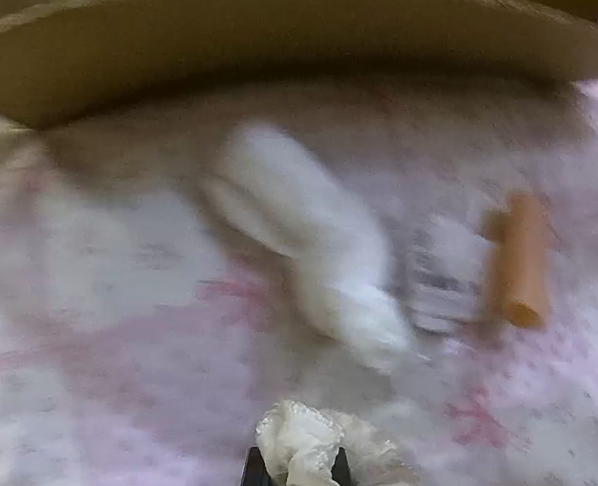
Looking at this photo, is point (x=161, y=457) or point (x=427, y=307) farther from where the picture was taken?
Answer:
Of point (x=161, y=457) and point (x=427, y=307), the one with the larger depth is point (x=427, y=307).
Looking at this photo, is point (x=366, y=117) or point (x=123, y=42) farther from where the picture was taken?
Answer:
Of point (x=366, y=117) and point (x=123, y=42), the one with the larger depth is point (x=366, y=117).
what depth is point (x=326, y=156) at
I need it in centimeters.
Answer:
The camera is separated from point (x=326, y=156) by 13.7cm.
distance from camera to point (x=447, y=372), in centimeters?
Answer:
From the viewpoint of this photo, point (x=447, y=372) is 11.9cm away.
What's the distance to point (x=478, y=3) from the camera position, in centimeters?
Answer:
The distance from the camera to point (x=478, y=3) is 12.8cm.
